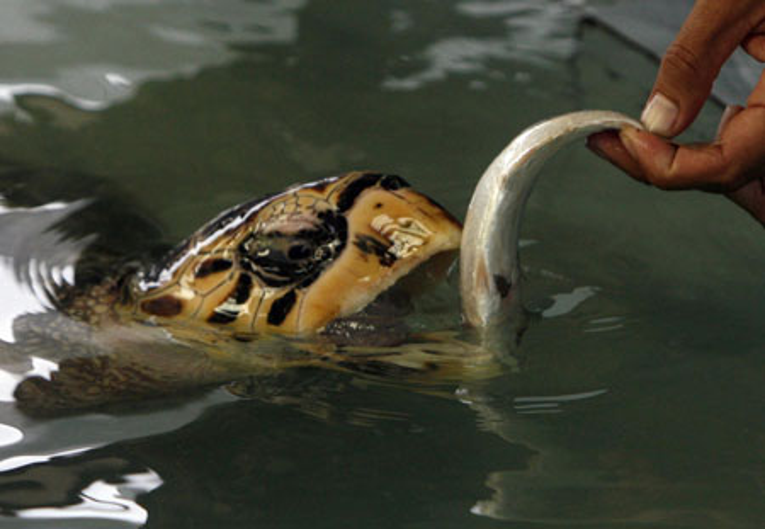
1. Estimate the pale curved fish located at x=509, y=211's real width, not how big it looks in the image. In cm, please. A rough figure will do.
approx. 2 cm
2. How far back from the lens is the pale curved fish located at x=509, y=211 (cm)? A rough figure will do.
approx. 54 cm
